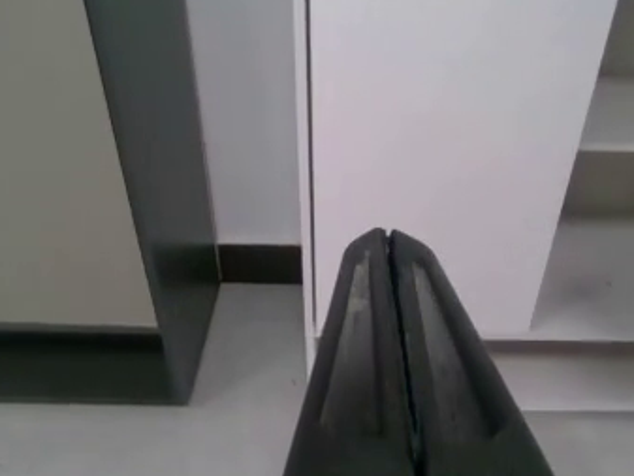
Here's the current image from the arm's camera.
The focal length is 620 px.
<question>Check whether the surface at [380, 128] lies at a greater depth than the surface at [237, 328].</question>
<answer>no</answer>
<question>please estimate depth for the surface at [64, 166]
Measure in cm.</question>
<answer>Around 64.9 centimetres.</answer>
<question>Give the depth of the surface at [132, 273] relative to the camera. Measure in cm.</question>
<answer>The surface at [132, 273] sits about 71.5 centimetres away.</answer>
